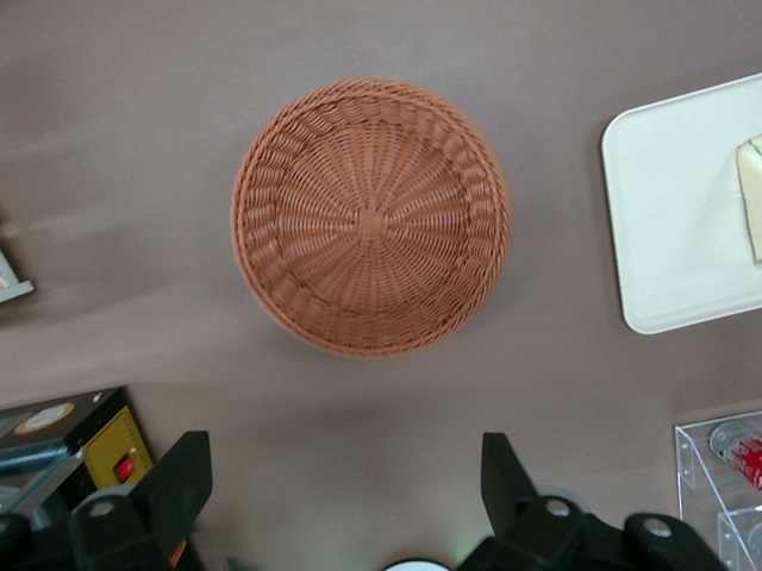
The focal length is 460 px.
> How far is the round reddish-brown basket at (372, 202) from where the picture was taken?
Approximately 0.52m
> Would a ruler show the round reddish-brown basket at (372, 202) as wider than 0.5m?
No
